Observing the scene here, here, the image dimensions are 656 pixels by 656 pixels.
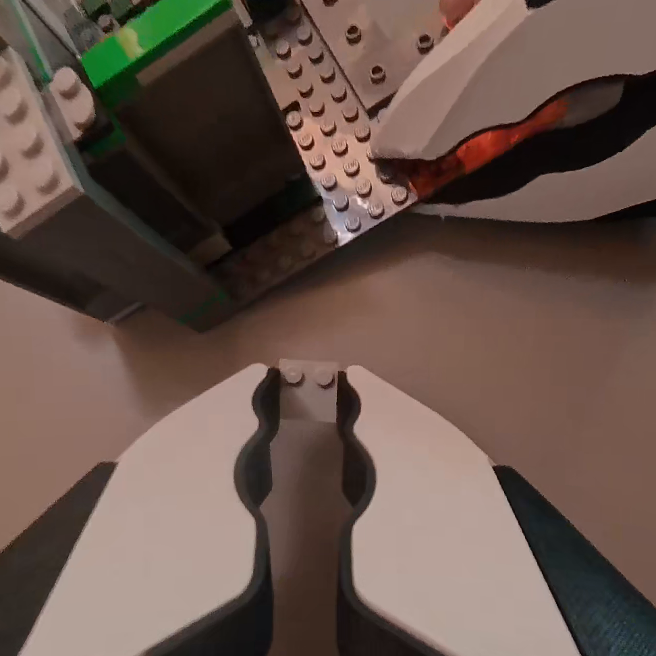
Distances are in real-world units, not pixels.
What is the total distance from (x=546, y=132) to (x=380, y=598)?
5.71 inches

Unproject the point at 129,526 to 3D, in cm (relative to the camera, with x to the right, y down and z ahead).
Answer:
(-3.0, 3.0, 7.6)

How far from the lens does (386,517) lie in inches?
3.16

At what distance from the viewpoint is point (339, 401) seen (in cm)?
11.9

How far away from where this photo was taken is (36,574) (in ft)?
0.22

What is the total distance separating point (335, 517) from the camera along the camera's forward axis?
16.0 centimetres

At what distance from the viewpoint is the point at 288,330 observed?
0.18 m

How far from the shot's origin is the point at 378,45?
0.19 metres

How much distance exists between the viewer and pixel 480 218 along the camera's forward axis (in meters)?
0.19

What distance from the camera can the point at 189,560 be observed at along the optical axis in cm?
7.1

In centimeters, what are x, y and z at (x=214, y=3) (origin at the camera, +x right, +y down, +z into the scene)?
(-2.2, -5.9, 11.2)

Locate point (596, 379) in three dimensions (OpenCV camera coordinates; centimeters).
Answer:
(8.4, 1.8, 17.3)

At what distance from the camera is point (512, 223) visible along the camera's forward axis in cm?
19.0
